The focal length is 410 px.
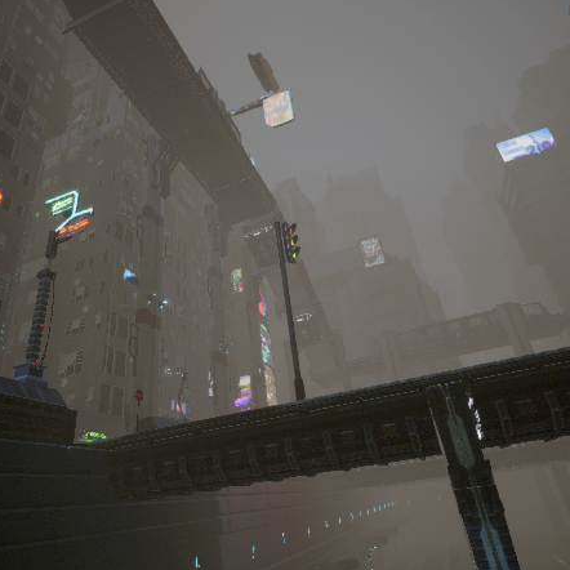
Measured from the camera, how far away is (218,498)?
22.8m

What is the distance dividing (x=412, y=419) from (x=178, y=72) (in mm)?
29276

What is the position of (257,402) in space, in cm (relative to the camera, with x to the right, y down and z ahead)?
(-298, 1241, 4352)

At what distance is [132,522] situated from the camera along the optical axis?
53.1 ft

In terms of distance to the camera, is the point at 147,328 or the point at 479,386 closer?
the point at 479,386

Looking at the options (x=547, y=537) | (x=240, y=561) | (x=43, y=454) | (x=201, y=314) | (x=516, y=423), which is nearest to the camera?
(x=516, y=423)

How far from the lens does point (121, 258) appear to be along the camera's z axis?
3637cm

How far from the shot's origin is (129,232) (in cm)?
3864

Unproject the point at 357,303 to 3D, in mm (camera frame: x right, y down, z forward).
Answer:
(13978, 3553, 79918)

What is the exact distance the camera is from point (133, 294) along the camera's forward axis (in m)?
38.9

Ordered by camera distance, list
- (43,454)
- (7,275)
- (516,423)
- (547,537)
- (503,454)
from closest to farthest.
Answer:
1. (516,423)
2. (43,454)
3. (7,275)
4. (503,454)
5. (547,537)

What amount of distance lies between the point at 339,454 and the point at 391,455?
1.64m

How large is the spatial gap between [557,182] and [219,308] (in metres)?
71.0

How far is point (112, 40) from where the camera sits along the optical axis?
27844mm

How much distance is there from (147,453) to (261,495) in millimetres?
15805

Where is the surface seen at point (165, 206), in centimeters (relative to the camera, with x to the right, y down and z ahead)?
(-1477, -966, 5068)

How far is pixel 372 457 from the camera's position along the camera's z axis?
1311cm

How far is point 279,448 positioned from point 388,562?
63601 mm

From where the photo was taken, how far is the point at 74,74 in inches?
2009

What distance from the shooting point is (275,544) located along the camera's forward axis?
93.1ft

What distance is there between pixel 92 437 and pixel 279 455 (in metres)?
21.1

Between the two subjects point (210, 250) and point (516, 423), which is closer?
point (516, 423)

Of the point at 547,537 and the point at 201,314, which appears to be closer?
the point at 201,314
